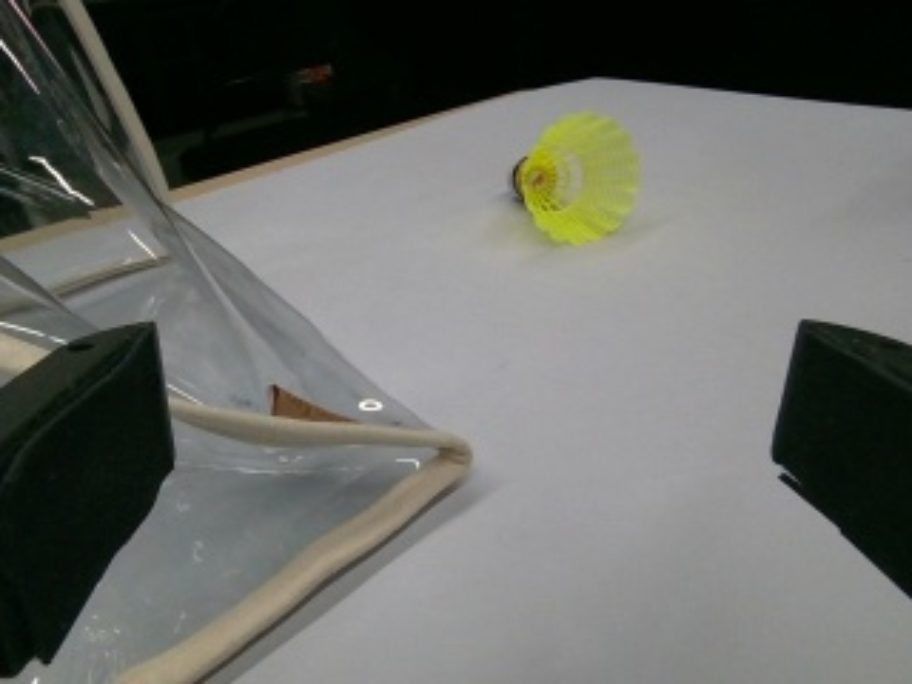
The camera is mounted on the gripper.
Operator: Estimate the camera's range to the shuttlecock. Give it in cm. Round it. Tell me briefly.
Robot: Roughly 33 cm from the viewpoint.
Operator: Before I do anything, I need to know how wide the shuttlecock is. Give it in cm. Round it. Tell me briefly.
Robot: Around 6 cm, I'd say.
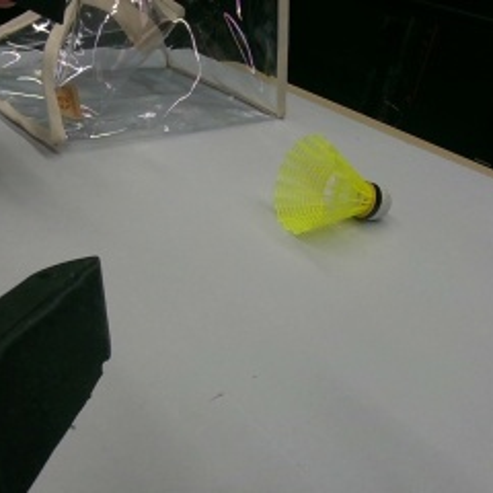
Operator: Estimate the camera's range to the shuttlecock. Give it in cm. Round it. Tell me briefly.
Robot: Roughly 29 cm from the viewpoint.
